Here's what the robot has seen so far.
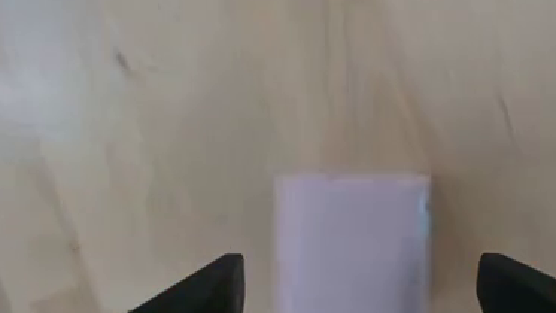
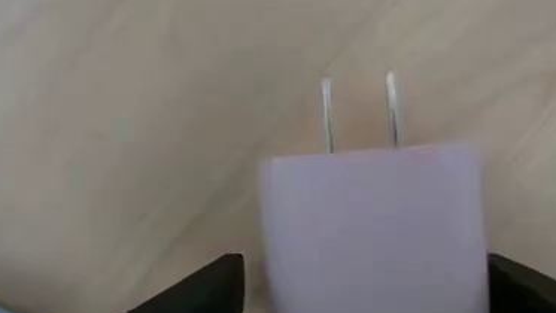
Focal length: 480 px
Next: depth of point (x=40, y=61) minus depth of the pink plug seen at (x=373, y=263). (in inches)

1.4 inches

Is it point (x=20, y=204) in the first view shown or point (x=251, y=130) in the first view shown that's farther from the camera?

point (x=20, y=204) in the first view shown

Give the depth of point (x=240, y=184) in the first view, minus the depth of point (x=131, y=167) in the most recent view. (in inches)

1.6 inches

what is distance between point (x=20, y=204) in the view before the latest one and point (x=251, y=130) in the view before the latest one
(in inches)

4.1 inches

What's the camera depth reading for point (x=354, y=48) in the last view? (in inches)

4.3 inches

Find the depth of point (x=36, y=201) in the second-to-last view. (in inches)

7.6 inches

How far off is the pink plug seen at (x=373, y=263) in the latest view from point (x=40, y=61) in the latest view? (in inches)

3.5 inches

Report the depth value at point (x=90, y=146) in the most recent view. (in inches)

4.6 inches

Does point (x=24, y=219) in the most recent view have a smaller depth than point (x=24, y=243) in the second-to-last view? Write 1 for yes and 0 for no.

1

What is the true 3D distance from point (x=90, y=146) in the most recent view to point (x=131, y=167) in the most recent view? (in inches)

0.4 inches

